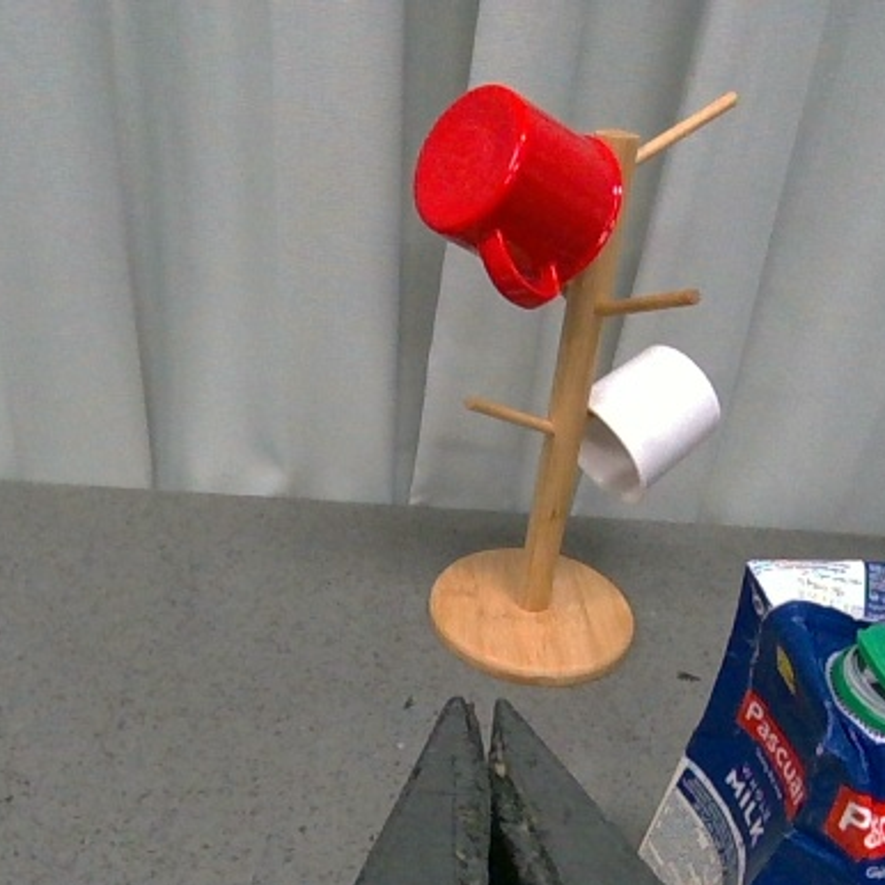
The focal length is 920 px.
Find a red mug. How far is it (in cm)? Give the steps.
Pixel: (523, 189)
Opposite edges: (442, 114), (594, 257)
Span in the image = √((594 - 442)² + (257 - 114)²) = 209 px
Physical span ≈ 9.2 cm
Depth = focal length · physical span / span in the image = 920 · 9.2 / 209 = 40.5 cm
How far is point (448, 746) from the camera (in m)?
0.089
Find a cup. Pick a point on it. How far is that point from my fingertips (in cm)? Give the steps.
Where the fingertips would meet: pixel (476, 731), depth ≈ 10.2 cm
Cup: pixel (649, 411), depth ≈ 50.3 cm
Ahead = object depth - fingertip depth = 50.3 - 10.2 = 40.1 cm
Right of the fingertips ≈ 13.6 cm
Down from the fingertips ≈ -10.3 cm
Total distance = √(ahead² + right² + down²) = √(40.1² + 13.6² + (-10.3)²) = 43.6 cm
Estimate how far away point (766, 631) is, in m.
0.280
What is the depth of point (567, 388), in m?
0.490
